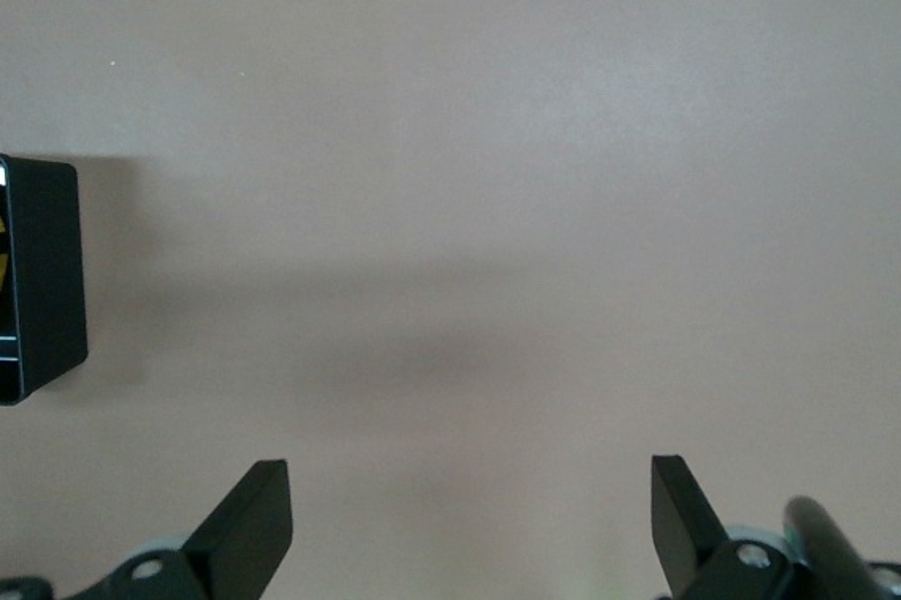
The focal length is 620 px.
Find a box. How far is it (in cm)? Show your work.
Position in the image: (37, 278)
Endpoints: (44, 161), (44, 384)
Apparent span = 384 - 161 = 223 px
Actual span: about 22.0 cm
Depth = focal length * actual span / apparent span = 620 * 22.0 / 223 = 61.2 cm
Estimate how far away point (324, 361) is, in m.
0.669
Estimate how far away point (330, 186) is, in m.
0.645
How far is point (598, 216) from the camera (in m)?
0.642
